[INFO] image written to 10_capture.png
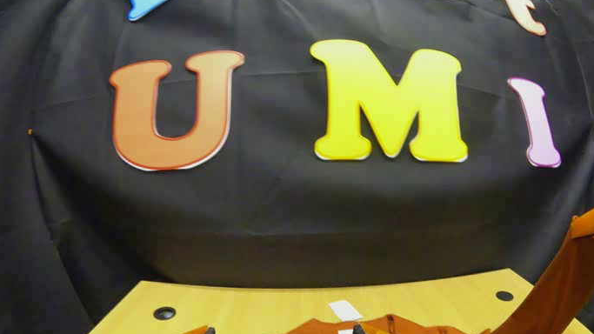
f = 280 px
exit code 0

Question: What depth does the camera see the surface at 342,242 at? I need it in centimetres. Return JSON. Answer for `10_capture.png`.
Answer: {"answer_cm": 57.8}

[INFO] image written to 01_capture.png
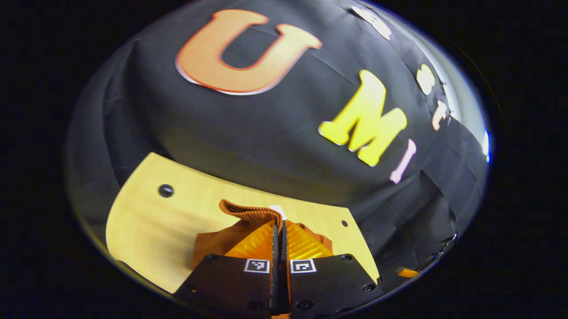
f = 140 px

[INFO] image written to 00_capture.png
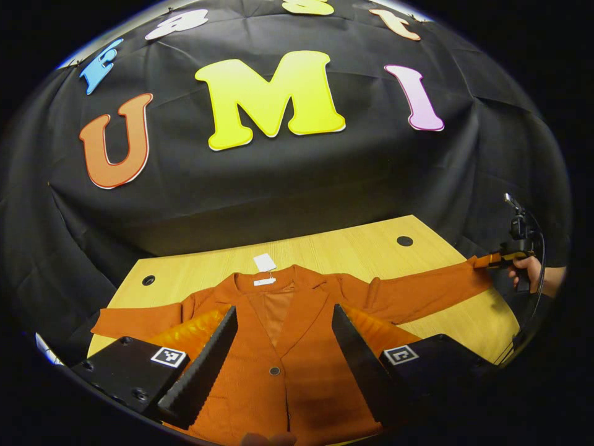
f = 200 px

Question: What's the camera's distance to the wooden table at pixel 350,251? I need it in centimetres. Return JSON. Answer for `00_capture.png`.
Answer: {"answer_cm": 53.3}

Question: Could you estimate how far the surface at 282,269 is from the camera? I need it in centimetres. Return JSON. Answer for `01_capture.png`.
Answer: {"answer_cm": 6.3}

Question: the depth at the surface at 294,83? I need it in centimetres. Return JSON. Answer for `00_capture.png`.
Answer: {"answer_cm": 37.6}

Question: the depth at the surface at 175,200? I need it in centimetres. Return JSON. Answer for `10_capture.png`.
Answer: {"answer_cm": 54.8}

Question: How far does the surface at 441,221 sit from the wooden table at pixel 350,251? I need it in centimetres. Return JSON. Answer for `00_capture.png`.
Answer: {"answer_cm": 48.5}

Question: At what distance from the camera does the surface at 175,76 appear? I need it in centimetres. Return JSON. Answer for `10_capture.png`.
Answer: {"answer_cm": 54.9}

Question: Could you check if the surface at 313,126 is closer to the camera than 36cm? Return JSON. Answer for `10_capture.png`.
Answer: {"answer": false}

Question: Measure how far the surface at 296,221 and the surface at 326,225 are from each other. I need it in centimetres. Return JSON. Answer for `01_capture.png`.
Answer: {"answer_cm": 16.7}

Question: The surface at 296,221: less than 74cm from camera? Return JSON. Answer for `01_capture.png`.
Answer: {"answer": true}

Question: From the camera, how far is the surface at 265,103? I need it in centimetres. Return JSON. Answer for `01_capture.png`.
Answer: {"answer_cm": 31.5}

